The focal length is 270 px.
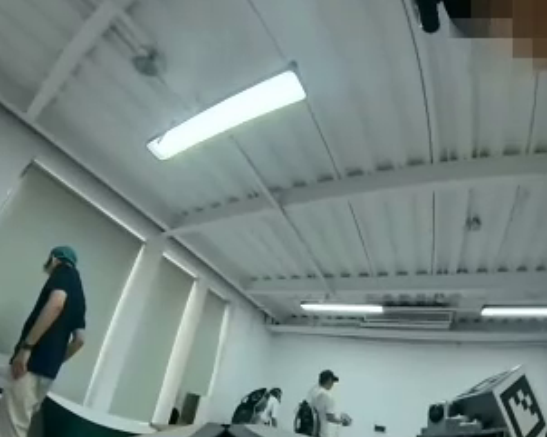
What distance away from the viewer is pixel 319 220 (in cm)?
307.9

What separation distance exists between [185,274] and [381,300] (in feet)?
10.57

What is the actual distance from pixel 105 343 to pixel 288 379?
140.16 inches

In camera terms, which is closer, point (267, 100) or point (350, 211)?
point (267, 100)

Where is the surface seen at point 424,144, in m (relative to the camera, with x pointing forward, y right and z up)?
(2.073, 1.160, 0.604)

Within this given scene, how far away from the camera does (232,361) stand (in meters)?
4.28

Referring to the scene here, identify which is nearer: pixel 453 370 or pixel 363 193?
pixel 363 193

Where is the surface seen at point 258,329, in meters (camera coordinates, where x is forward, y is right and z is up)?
(5.103, -0.270, -2.180)

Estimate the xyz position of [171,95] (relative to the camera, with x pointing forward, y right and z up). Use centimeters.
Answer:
(208.2, -77.4, 101.5)

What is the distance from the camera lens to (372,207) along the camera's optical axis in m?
2.76

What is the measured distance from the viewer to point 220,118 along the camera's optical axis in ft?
5.87

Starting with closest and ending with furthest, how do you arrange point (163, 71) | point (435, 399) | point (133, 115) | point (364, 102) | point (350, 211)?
point (163, 71) < point (364, 102) < point (133, 115) < point (350, 211) < point (435, 399)

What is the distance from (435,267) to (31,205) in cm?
470.9

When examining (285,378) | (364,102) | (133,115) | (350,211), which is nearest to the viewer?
(364,102)

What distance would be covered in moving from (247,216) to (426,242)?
2.02 metres

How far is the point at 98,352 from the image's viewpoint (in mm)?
2430

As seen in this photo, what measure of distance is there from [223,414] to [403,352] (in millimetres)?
3354

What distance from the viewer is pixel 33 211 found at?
2.17 meters

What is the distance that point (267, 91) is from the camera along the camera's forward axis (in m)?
1.60

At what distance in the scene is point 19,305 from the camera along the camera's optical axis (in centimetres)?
182.6

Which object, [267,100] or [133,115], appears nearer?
[267,100]

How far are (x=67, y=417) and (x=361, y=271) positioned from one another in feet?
12.49

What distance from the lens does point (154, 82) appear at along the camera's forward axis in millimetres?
1997
